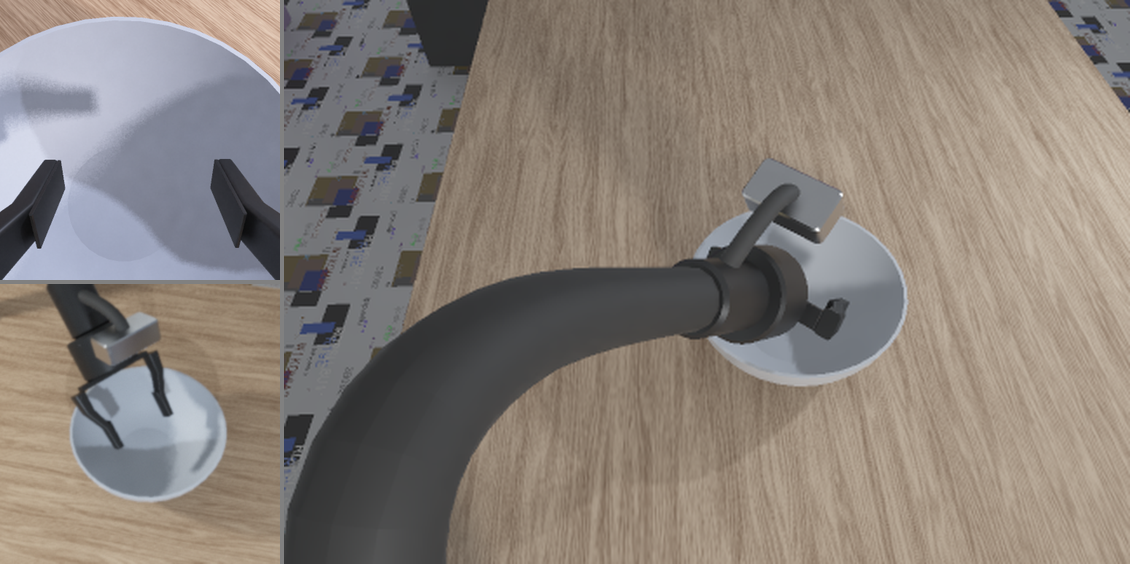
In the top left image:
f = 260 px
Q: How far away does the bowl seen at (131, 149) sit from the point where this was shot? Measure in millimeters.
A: 193 mm
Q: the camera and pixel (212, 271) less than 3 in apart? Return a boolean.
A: false
